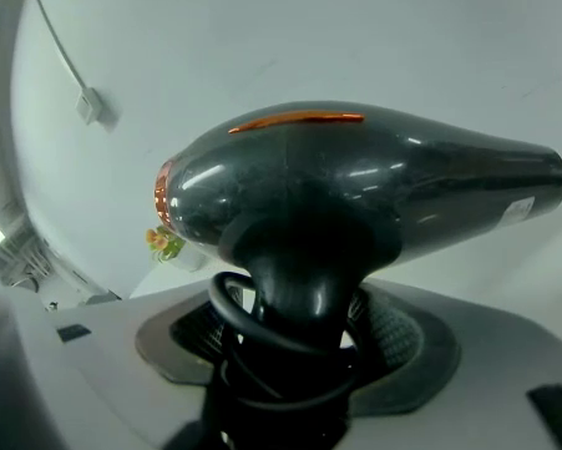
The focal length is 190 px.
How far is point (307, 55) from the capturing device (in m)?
0.272

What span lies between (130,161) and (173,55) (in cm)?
40.0

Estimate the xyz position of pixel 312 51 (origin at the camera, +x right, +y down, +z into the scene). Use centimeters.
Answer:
(5.9, -33.2, 26.5)

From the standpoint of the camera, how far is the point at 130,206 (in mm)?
698

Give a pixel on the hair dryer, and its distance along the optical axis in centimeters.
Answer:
(350, 187), 6.2 centimeters

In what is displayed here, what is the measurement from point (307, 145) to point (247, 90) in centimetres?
39.0

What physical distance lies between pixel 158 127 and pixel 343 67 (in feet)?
1.628

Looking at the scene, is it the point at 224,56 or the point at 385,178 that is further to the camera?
the point at 224,56

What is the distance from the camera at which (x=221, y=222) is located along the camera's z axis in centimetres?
7.7

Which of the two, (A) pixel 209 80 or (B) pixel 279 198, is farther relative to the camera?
(A) pixel 209 80

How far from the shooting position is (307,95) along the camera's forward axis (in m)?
0.331

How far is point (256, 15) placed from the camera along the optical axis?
224 mm

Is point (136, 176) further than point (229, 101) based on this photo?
Yes

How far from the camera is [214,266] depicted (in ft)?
1.490

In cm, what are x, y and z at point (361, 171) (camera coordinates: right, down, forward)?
(2.8, -1.8, 6.0)

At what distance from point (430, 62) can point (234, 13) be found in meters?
0.422

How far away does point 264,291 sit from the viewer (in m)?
0.085

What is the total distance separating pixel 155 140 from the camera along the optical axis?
18.04 inches
